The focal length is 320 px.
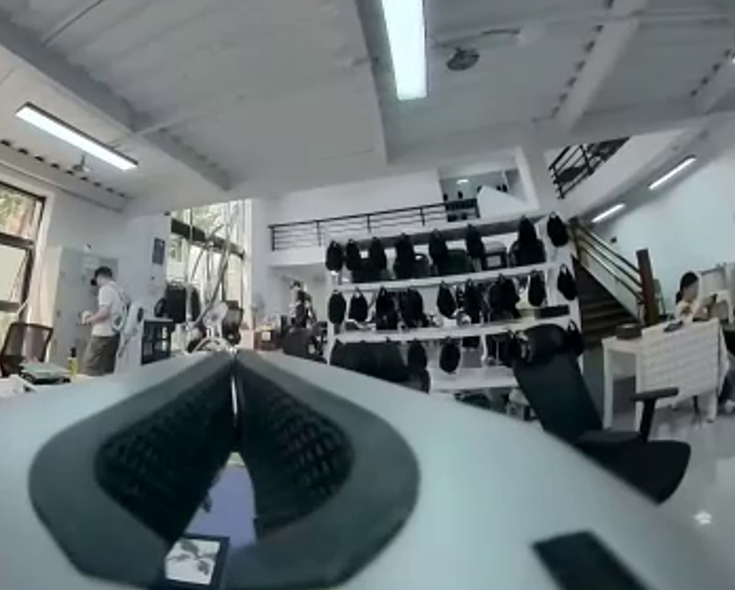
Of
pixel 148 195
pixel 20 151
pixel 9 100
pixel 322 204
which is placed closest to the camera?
pixel 9 100

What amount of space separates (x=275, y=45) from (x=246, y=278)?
183.15 inches

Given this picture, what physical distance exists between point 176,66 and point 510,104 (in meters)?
2.98

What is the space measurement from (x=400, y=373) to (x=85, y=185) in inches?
170.38

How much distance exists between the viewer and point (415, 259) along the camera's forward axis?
281.8 cm

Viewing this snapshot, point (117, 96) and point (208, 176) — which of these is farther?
point (208, 176)

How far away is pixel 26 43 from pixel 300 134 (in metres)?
2.45

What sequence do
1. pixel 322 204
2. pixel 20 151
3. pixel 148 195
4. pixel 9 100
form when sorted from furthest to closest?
pixel 322 204 → pixel 148 195 → pixel 20 151 → pixel 9 100

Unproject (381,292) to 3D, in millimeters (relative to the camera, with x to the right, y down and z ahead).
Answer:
(113, -16, 2778)

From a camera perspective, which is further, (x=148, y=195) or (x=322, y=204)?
(x=322, y=204)

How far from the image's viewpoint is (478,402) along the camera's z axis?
2995mm

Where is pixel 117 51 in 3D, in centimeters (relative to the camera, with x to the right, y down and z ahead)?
(-152.5, -153.8, 120.7)

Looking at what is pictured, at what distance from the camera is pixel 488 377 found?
2.78m

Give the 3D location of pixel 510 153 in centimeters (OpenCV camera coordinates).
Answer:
(157.0, -135.5, 325.6)

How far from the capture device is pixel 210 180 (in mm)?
3097

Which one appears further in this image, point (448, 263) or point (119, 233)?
point (119, 233)

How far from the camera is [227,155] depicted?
2.94 meters

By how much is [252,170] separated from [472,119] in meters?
2.48

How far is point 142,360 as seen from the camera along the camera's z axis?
407.7cm

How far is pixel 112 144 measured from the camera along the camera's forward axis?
2.18 metres

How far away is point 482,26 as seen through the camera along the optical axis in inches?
69.30

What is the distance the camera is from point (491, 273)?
8.897ft

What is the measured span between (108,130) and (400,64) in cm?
268.2
